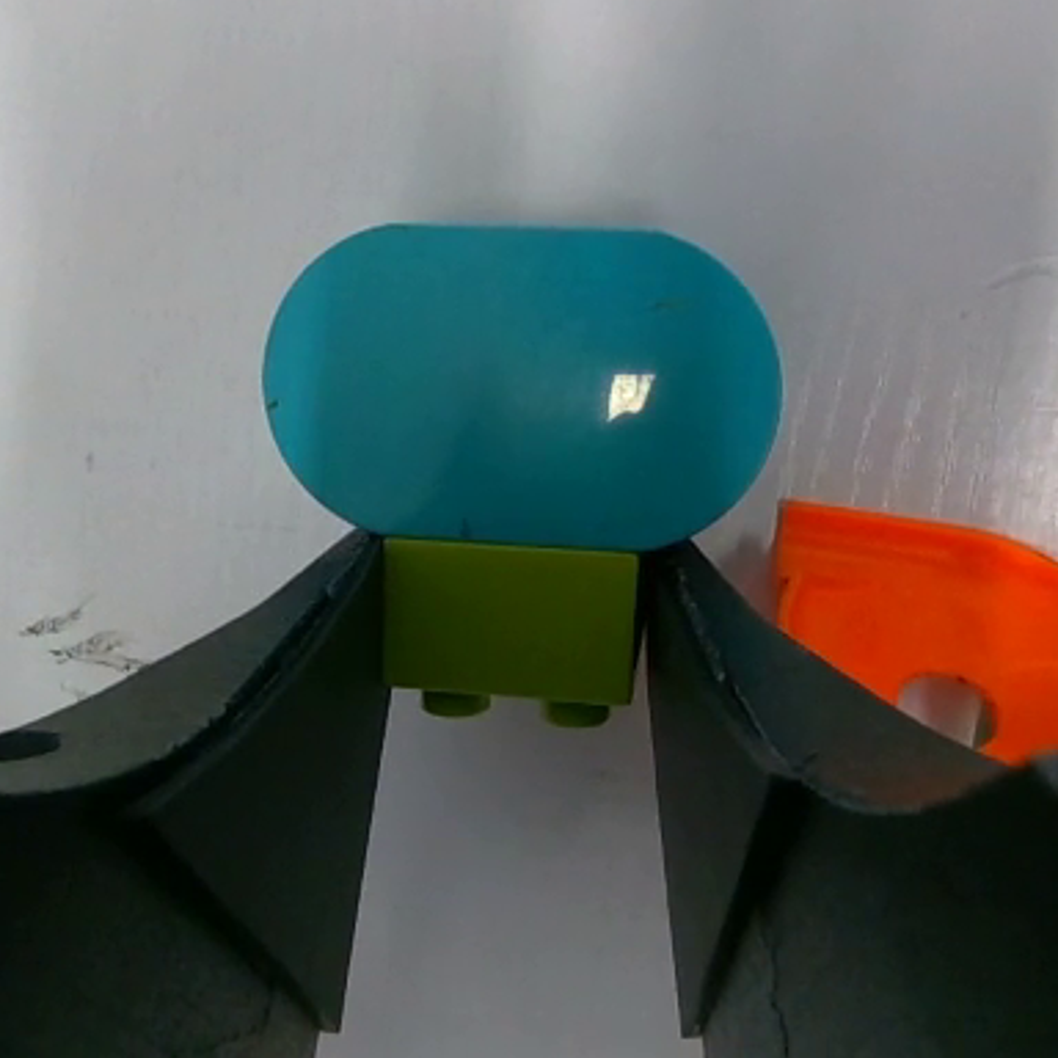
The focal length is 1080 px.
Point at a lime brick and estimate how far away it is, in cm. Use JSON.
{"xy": [516, 621], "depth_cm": 12.8}
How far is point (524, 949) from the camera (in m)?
0.167
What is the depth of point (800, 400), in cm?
15.4
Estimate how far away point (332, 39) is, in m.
0.160
